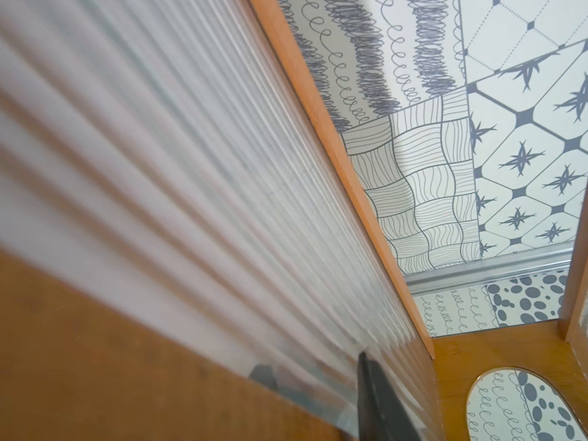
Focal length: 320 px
(1) Pixel (553, 4) is how far from the camera (millimeters)? Number only.
Solution: 247
(2) Estimate the distance from the camera to pixel (365, 389). Answer in millimeters. Number only.
Solution: 85
(3) In terms of distance from the camera, does pixel (344, 1) exceed pixel (461, 193)? Write 1 for yes and 0 for no.
Solution: 0
